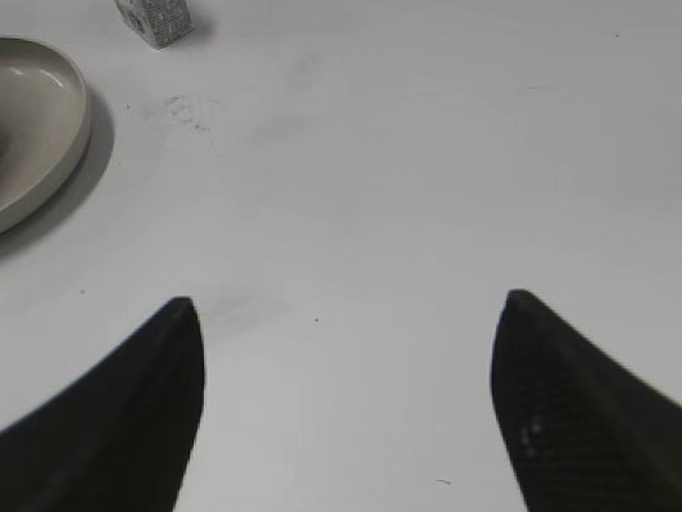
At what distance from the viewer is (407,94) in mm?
482

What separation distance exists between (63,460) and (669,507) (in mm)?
64

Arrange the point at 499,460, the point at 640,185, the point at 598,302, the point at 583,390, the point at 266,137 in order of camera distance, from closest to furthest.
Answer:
the point at 583,390
the point at 499,460
the point at 598,302
the point at 640,185
the point at 266,137

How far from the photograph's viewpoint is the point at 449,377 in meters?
0.355

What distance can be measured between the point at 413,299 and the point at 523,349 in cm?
27.6

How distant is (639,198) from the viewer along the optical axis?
403 mm

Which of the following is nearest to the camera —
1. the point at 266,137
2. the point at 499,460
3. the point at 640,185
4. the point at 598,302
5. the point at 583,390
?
the point at 583,390

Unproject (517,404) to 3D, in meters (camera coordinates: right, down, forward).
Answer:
(0.031, 0.026, 0.112)

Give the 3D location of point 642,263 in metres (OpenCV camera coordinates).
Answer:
(0.181, 0.004, 0.377)

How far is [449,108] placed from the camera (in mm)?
469

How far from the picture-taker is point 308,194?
43.8 centimetres

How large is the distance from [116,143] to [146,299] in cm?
15.0

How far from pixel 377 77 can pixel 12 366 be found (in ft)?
1.069

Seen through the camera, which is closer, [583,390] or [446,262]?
[583,390]

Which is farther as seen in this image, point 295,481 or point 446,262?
point 446,262

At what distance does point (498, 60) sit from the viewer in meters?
0.491

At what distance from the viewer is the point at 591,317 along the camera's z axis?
0.362 meters

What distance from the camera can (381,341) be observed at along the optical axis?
37.1 centimetres

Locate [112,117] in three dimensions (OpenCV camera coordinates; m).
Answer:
(-0.183, -0.111, 0.504)

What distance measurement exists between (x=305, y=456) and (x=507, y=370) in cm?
24.7

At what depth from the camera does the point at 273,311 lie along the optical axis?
0.391 metres

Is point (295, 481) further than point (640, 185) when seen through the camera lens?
No

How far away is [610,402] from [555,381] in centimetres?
1.3
